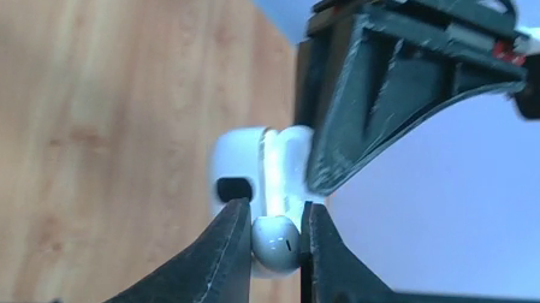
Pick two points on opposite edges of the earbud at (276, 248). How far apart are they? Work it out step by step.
Physical size ≈ 1.6 cm
Edges: (276, 215), (276, 273)
Apparent size = 273 − 215 = 58 px
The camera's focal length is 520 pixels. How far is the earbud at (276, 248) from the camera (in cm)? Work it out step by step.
Depth = focal length × physical size ÷ apparent size = 520 × 1.6 ÷ 58 = 14.3 cm
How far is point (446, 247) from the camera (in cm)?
65.9
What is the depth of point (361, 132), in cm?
23.9
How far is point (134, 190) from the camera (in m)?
0.446
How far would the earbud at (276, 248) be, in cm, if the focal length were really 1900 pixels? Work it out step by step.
Depth = focal length × physical size ÷ apparent size = 1900 × 1.6 ÷ 58 = 52.4 cm
